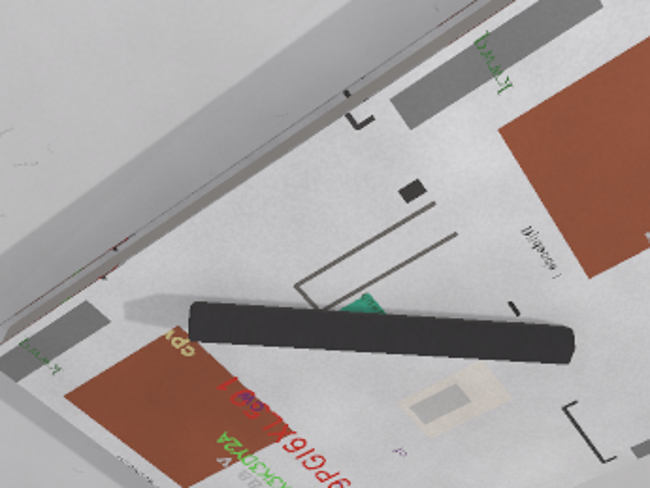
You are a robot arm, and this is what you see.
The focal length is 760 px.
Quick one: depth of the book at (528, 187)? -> 15.0 centimetres
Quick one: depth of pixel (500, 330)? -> 16.2 centimetres
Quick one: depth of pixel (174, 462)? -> 19.2 centimetres
